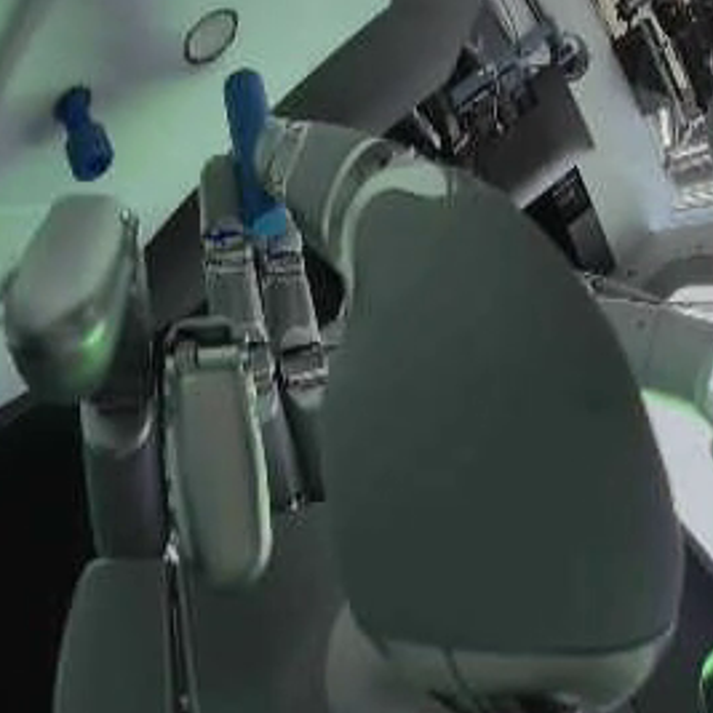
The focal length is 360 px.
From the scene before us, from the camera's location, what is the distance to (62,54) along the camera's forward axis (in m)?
0.059

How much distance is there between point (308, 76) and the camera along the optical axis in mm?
187

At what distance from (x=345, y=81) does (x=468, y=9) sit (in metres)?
0.151

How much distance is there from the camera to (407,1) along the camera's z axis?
0.594 ft

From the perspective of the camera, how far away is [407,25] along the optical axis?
8.56 inches

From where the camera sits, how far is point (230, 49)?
0.113 m

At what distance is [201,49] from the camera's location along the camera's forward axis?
0.100 meters

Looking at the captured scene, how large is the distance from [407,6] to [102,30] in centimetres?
20.0

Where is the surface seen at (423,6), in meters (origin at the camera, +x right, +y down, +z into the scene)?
(0.048, -0.198, 0.202)

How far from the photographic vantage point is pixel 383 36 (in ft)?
0.681

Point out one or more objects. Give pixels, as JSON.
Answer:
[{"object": "blue peg", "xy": [247, 156]}]

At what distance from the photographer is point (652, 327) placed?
338mm

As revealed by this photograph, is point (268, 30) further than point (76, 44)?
Yes

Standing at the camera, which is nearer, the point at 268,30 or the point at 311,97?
the point at 268,30

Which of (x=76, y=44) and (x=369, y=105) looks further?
(x=369, y=105)

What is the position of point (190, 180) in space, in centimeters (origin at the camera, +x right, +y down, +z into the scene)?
(-10.1, -8.3, 19.2)

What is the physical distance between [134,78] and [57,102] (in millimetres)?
27

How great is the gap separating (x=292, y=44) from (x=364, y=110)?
0.223m
